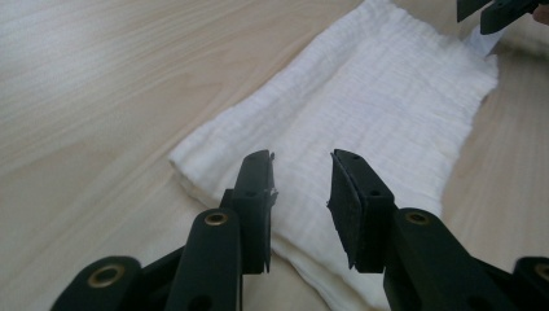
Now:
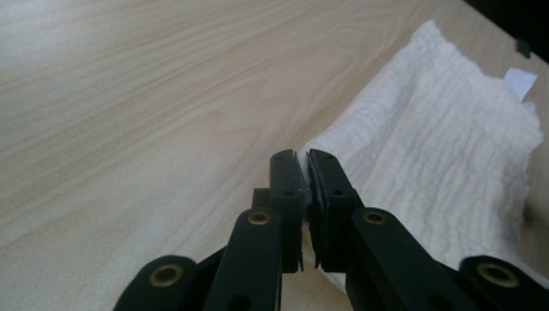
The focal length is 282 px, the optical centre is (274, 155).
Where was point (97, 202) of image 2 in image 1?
[92, 137]
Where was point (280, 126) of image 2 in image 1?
[239, 81]
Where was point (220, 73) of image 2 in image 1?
[190, 46]
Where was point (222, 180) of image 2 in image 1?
[188, 120]
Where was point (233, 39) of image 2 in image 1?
[202, 21]
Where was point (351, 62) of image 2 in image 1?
[310, 30]
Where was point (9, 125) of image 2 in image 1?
[31, 90]
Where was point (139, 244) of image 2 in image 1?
[122, 162]
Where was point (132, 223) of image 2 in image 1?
[118, 149]
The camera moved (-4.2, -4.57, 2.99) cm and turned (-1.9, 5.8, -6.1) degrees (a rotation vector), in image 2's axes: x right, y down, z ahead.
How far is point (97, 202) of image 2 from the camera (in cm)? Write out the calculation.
Match in image 1: (92, 137)
Lens distortion: small
Without the rotation = (92, 137) rotated by (1.9, -5.8, 6.1) degrees = (52, 103)
Disparity in y = 103 - 202 = -99 px
Pixels from centre = 103 - 155 = -52 px
Depth = (focal length * move down - pixels from centre * move ahead) / disparity = (282 * (-4.57) - (-52) * 2.99) / (-99) = (-1288.74 - (-155.48)) / (-99) = -1133.26 / (-99) = 11.4 cm
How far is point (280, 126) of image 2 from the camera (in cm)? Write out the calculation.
Match in image 1: (239, 81)
Lens distortion: small
Without the rotation = (239, 81) rotated by (1.9, -5.8, 6.1) degrees = (218, 65)
Disparity in x = 218 - 280 = -62 px
Pixels from centre = 218 - 274 = -56 px
Depth = (focal length * move right - pixels from centre * move ahead) / disparity = (282 * (-4.2) - (-56) * 2.99) / (-62) = (-1184.4 - (-167.44)) / (-62) = -1016.96 / (-62) = 16.4 cm
